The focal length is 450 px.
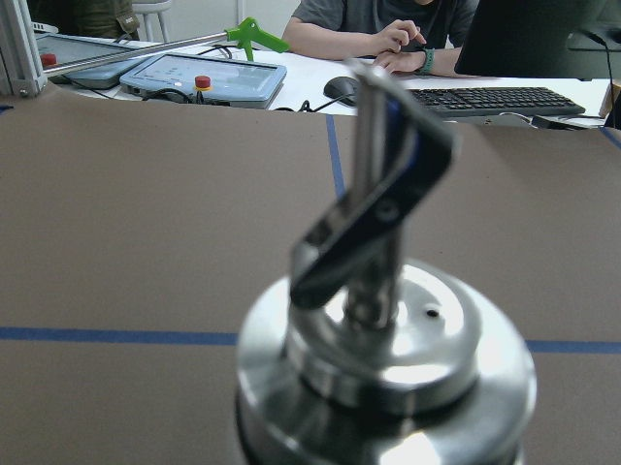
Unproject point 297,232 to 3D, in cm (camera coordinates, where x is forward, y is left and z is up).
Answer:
(39.5, 1.3, -0.1)

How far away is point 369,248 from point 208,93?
0.773m

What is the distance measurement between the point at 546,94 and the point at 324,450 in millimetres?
1132

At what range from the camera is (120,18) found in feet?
4.821

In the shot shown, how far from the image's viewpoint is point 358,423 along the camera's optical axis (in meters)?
0.154

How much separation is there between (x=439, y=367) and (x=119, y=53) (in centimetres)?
96.5

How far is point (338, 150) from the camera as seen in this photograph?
0.534 metres

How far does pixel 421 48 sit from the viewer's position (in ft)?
3.814

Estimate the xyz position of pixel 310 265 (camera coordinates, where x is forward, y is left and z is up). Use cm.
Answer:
(15.6, 0.1, -1.2)

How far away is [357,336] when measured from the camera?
163 mm

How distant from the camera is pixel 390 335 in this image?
0.537 feet

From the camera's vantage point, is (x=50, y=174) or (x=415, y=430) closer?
(x=415, y=430)

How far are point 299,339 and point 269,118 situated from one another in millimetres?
467

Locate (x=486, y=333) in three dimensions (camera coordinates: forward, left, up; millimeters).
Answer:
(183, -71, -42)

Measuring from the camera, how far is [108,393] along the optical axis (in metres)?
0.253

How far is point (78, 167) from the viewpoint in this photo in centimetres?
45.0

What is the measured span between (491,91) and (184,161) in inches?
32.56

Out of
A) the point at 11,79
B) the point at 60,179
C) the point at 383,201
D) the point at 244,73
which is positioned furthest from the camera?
the point at 244,73

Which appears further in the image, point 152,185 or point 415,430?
point 152,185

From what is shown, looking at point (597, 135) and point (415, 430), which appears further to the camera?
point (597, 135)

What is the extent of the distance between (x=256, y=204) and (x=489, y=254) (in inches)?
8.46

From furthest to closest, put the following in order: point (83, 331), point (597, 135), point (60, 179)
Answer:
1. point (597, 135)
2. point (60, 179)
3. point (83, 331)

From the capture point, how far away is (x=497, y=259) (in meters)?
0.388
